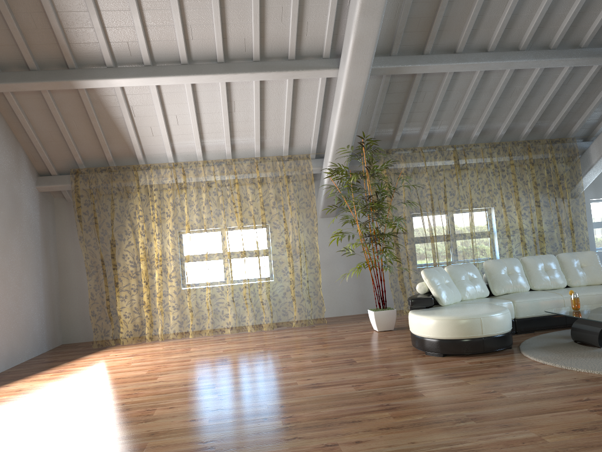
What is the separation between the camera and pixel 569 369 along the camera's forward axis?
3.96 m

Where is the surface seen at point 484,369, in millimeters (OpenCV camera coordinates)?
(1477, 1151, 4191)

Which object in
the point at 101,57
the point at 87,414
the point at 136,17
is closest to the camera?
the point at 87,414

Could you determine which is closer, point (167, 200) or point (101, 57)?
point (101, 57)

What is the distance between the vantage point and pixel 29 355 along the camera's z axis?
6.86 m

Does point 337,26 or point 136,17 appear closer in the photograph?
point 136,17

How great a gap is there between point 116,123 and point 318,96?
2732 mm

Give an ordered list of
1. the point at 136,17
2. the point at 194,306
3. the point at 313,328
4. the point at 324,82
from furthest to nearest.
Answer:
the point at 194,306 > the point at 313,328 > the point at 324,82 > the point at 136,17

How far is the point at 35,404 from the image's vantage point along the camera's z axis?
4315 mm

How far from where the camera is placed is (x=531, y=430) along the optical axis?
109 inches

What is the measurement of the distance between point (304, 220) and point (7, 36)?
9.34m

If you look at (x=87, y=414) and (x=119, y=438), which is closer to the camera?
(x=119, y=438)

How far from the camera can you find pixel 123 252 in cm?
1607

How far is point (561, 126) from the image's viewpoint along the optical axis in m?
8.34

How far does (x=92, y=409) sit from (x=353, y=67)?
4308mm

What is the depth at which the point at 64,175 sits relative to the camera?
25.1ft

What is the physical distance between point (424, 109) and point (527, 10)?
1.83 metres

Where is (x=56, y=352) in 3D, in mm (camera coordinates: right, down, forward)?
(-3400, 1759, 7238)

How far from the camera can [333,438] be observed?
2.92 m

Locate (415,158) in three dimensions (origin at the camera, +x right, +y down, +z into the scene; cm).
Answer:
(290, -170, 1316)

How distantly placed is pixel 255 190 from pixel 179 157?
7130 millimetres

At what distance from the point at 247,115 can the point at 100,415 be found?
451cm

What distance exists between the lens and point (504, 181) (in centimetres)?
1307
